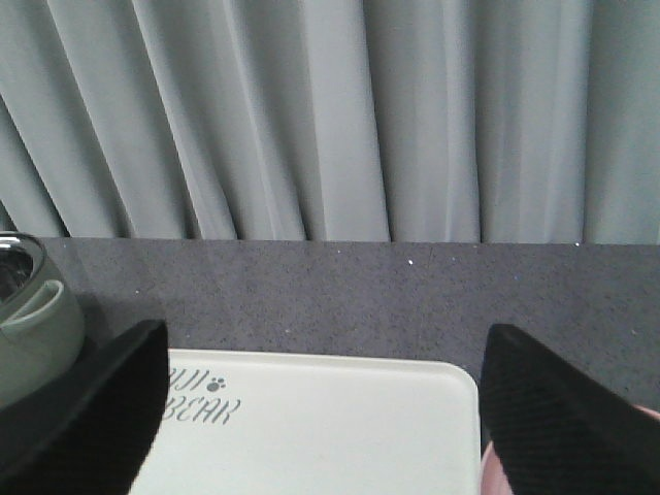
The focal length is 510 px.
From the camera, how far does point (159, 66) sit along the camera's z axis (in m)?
0.687

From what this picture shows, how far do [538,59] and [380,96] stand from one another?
0.189 m

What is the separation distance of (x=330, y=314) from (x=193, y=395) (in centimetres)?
18.4

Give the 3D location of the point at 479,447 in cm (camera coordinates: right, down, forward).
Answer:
(12.5, 17.9, 43.0)

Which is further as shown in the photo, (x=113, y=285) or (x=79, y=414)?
(x=113, y=285)

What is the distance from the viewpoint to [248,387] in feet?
1.759

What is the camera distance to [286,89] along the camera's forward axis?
0.687 m

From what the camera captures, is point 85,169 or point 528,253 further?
point 85,169

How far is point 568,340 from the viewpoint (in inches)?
21.14

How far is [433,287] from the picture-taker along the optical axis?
65.0cm

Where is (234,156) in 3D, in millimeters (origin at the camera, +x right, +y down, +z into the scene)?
(-142, -114, 771)

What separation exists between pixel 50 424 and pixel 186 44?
2.275 ft

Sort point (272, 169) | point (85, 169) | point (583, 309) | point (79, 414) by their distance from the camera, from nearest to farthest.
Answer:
point (79, 414)
point (583, 309)
point (272, 169)
point (85, 169)

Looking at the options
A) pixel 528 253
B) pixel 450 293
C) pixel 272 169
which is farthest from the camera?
pixel 272 169

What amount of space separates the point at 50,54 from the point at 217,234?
357mm

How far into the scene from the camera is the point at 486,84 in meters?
0.626

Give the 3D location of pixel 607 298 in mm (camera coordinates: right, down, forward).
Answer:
(316, 76, 586)

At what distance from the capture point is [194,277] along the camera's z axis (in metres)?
0.749

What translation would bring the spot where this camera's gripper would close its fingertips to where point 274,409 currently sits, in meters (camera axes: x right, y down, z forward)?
(-0.053, 0.145, 0.385)

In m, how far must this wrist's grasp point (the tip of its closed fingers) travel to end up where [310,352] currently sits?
0.467

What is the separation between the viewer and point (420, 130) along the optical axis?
677 millimetres

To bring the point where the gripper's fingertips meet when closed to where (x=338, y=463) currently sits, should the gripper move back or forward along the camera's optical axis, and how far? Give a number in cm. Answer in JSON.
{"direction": "forward", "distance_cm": 32.6}

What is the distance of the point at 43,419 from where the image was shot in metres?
0.075

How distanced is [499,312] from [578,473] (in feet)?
1.758

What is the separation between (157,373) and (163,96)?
2.190 ft

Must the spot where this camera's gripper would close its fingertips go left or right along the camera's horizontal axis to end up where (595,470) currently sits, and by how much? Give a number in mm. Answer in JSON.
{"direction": "right", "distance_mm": 39}

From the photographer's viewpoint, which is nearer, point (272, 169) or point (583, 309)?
point (583, 309)
